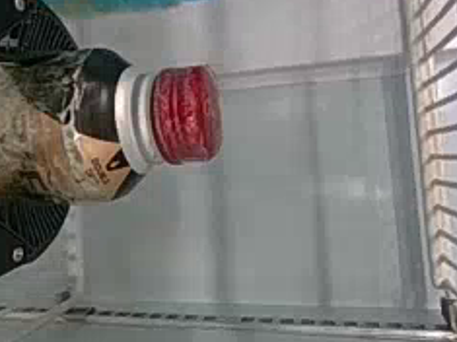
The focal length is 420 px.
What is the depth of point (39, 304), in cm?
31.7
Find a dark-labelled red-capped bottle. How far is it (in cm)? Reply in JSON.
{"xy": [55, 129], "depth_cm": 13.8}
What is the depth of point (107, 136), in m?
0.141
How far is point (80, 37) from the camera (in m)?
0.377
